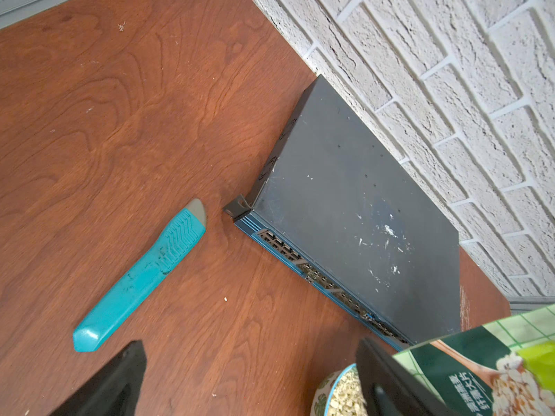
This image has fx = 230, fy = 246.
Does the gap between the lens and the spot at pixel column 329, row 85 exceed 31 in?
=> No
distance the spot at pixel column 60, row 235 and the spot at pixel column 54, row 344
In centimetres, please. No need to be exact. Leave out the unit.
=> 8
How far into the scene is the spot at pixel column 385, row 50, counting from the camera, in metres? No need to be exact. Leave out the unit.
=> 0.45
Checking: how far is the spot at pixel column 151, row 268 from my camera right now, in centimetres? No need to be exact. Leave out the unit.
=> 21
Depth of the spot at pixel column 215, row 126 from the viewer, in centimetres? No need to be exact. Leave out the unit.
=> 31
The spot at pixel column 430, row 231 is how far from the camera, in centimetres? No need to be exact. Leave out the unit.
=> 47
